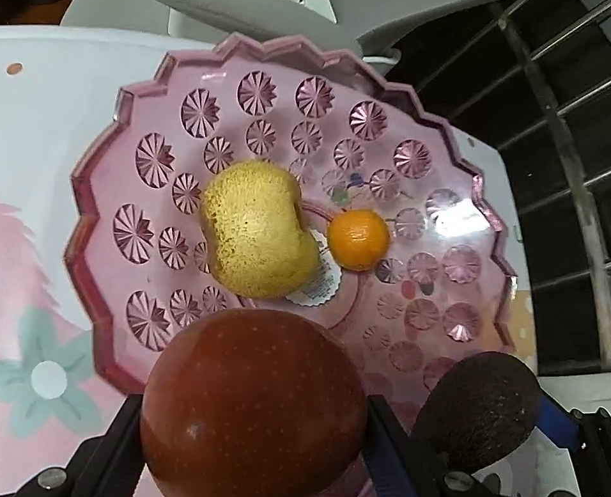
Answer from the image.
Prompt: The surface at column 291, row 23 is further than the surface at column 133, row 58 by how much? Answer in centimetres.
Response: 6.1 cm

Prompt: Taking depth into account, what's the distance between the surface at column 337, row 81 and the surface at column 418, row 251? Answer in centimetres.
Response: 13.4 cm

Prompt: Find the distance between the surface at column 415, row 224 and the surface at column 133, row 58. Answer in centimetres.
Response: 24.6 cm

